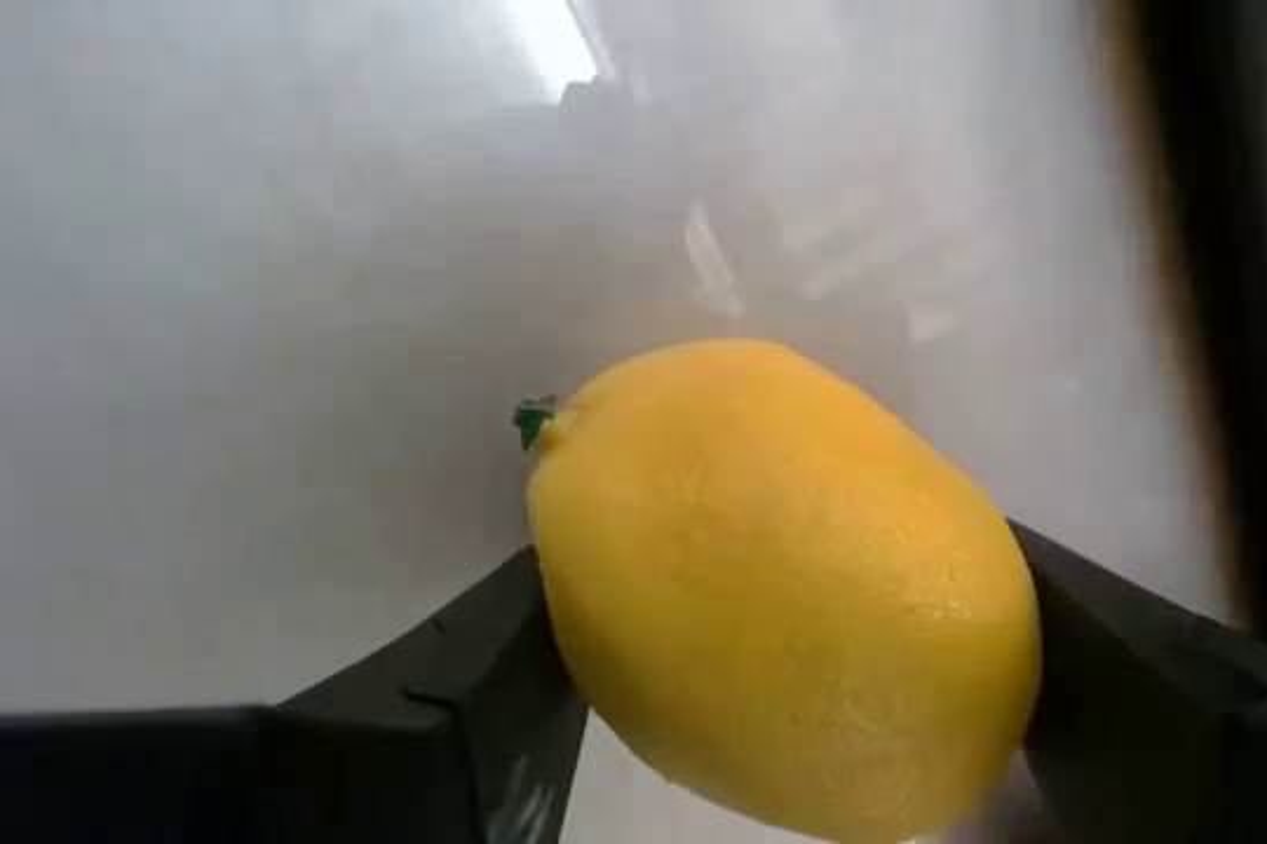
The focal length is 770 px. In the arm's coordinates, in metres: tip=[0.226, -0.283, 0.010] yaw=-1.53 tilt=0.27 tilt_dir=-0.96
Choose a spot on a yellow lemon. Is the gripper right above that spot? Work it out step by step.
Yellow lemon: at (777, 584)
Where the gripper would land: (786, 556)
Offset right in the picture ≈ -0.012 m
Offset up in the picture ≈ 0.010 m, after correcting for the viewing angle (in raw pixels, the point is below the landing spot)
Picture right, in the arm's axes = (cos(yaw), sin(yaw)) = (cos(-1.53), sin(-1.53)) = (0.041, -0.999)
Picture up, in the arm's axes = (-sin(yaw), cos(yaw)) = (0.999, 0.041)
Move = offset right × picture right + offset up × picture up = -0.012 × (0.041, -0.999) + 0.010 × (0.999, 0.041) = (0.009, 0.012) m
New position = tip + move = (0.226, -0.283) + (0.009, 0.012) = (0.235, -0.271) m
Distance to move = √(0.009² + 0.012²) = 0.015 m
Lined up (within 0.02 m)? 0.015 < 0.02, so yes
